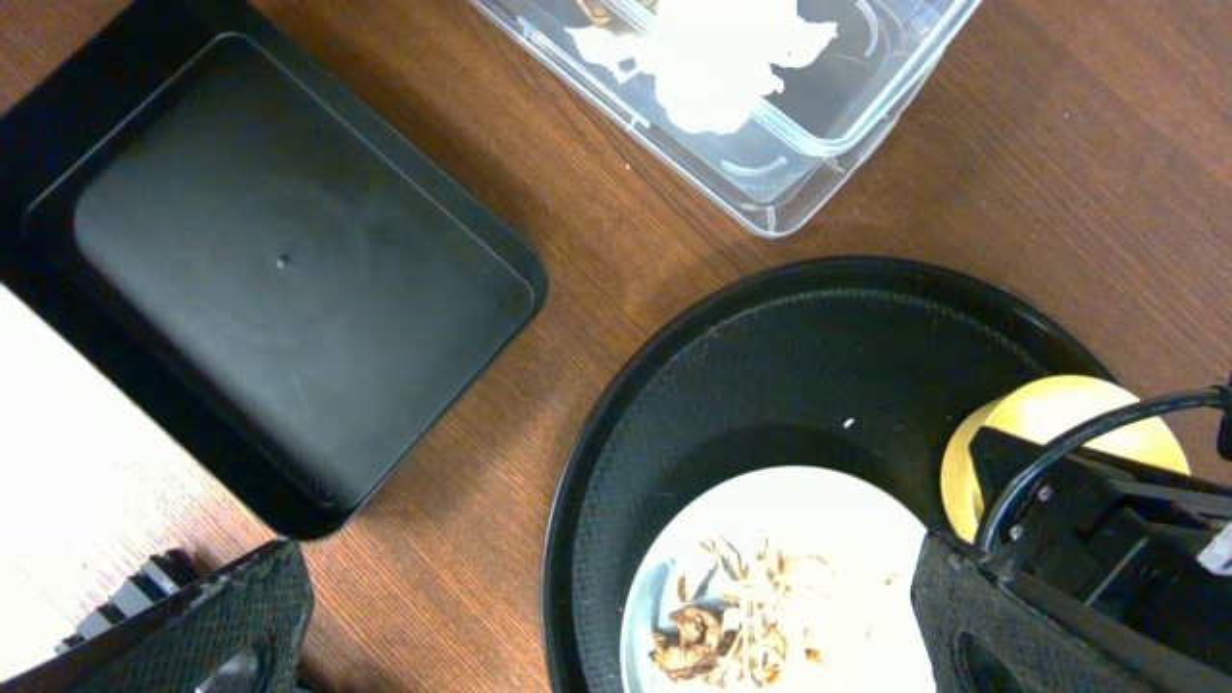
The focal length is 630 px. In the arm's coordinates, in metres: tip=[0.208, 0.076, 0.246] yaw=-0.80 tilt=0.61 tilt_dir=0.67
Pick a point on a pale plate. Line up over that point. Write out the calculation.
Pale plate: pixel (828, 516)
Going straight down, the gripper lands at: (582, 477)
Error right in the picture: about 0.136 m
Error up in the picture: about -0.021 m
Picture right, in the arm's axes = (cos(yaw), sin(yaw)) = (cos(-0.80), sin(-0.80)) = (0.697, -0.717)
Picture up, in the arm's axes = (-sin(yaw), cos(yaw)) = (0.717, 0.697)
Move = error right * picture right + error up * picture up = 0.136 * (0.697, -0.717) + (-0.021) * (0.717, 0.697) = (0.080, -0.112) m
New position = tip + move = (0.208, 0.076) + (0.080, -0.112) = (0.288, -0.036) m
Length of the move = sqrt(0.080^2 + (-0.112)^2) = 0.138 m
Already lined up (within 0.02 m)? 0.138 >= 0.02, so no
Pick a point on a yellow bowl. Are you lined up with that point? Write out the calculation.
Yellow bowl: pixel (1053, 403)
Going straight down, the gripper lands at: (582, 477)
Error right in the picture: about 0.246 m
Error up in the picture: about 0.040 m
Picture right, in the arm's axes = (cos(yaw), sin(yaw)) = (cos(-0.80), sin(-0.80)) = (0.697, -0.717)
Picture up, in the arm's axes = (-sin(yaw), cos(yaw)) = (0.717, 0.697)
Move = error right * picture right + error up * picture up = 0.246 * (0.697, -0.717) + 0.040 * (0.717, 0.697) = (0.200, -0.149) m
New position = tip + move = (0.208, 0.076) + (0.200, -0.149) = (0.408, -0.073) m
Length of the move = sqrt(0.200^2 + (-0.149)^2) = 0.249 m
Lined up (within 0.02 m)? 0.249 >= 0.02, so no
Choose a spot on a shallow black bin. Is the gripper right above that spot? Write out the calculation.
Shallow black bin: pixel (255, 256)
Going straight down, the gripper lands at: (582, 477)
Error right in the picture: about -0.187 m
Error up in the picture: about 0.120 m
Picture right, in the arm's axes = (cos(yaw), sin(yaw)) = (cos(-0.80), sin(-0.80)) = (0.697, -0.717)
Picture up, in the arm's axes = (-sin(yaw), cos(yaw)) = (0.717, 0.697)
Move = error right * picture right + error up * picture up = -0.187 * (0.697, -0.717) + 0.120 * (0.717, 0.697) = (-0.044, 0.218) m
New position = tip + move = (0.208, 0.076) + (-0.044, 0.218) = (0.164, 0.294) m
Length of the move = sqrt((-0.044)^2 + 0.218^2) = 0.222 m
Lined up (within 0.02 m)? 0.222 >= 0.02, so no
